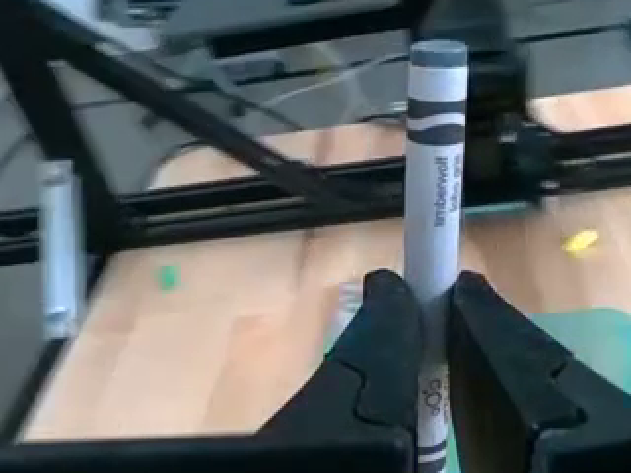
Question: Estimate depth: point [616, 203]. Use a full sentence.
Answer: Point [616, 203] sits 52.9 cm from the camera.

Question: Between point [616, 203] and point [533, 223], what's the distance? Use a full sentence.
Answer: The distance separating point [616, 203] and point [533, 223] is roughly 7.5 cm.

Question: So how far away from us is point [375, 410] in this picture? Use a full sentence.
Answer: Point [375, 410] lies at roughly 6.3 cm from the camera.

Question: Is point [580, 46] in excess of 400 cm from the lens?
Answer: No.

